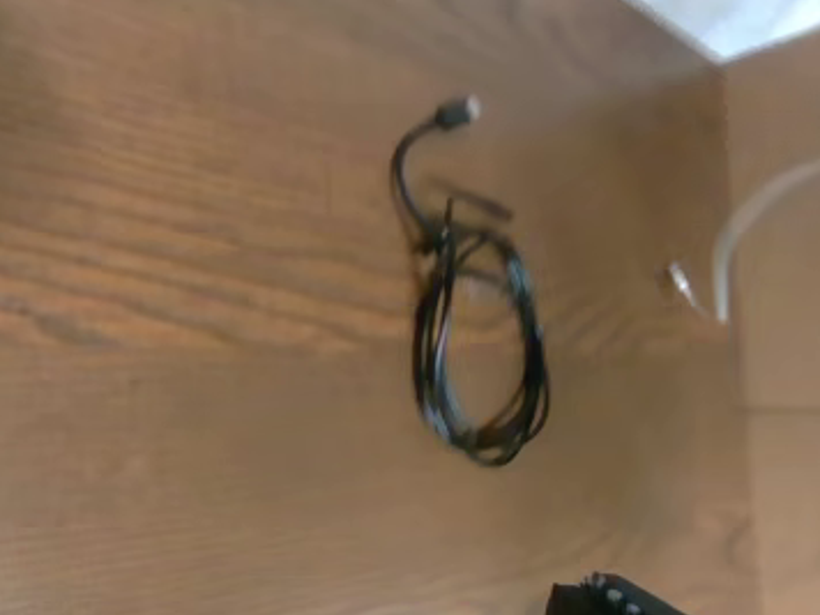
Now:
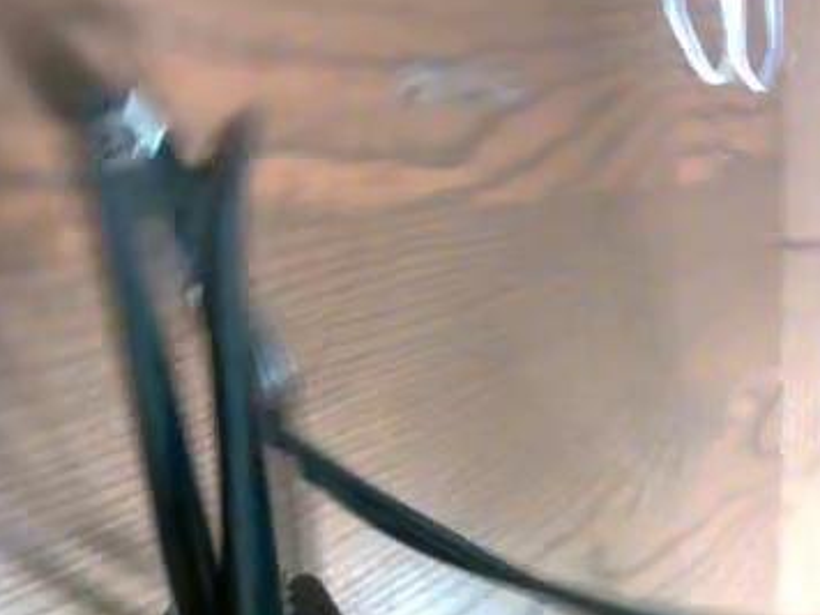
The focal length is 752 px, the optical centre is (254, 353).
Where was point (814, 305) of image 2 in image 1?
[772, 457]
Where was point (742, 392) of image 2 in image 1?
[709, 512]
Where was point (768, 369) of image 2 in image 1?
[736, 503]
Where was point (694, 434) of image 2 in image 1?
[663, 530]
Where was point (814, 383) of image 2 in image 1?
[777, 518]
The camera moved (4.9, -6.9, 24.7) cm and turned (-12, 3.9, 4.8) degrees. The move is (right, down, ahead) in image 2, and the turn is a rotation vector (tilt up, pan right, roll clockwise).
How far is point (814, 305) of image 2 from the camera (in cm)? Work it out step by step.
In image 1: (772, 457)
Lens distortion: too large to triangulate
Estimated depth ≈ 64.0 cm
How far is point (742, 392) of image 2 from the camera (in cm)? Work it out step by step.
In image 1: (709, 512)
Lens distortion: small
Corrected for the turn = (709, 512) rotated by (12, -3.9, -4.8) degrees = (640, 315)
Disparity in x = 640 − 742 = -102 px
Pixels from centre = 640 − 254 = 386 px
Depth = (focal length × move right − pixels from centre × move ahead) / disparity = (752 × 4.9 − 386 × 24.7) / (-102) = (3684.8 − 9534.2) / (-102) = -5849.4 / (-102) = 57.3 cm
